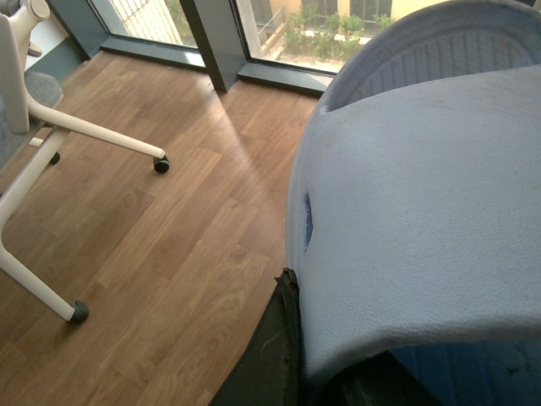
how much do we translate the arm in the plane at right angles to the fingers to target the pale blue rubber slide seen at (423, 194)
(in centimeters) 2.2 right and 3.8 up
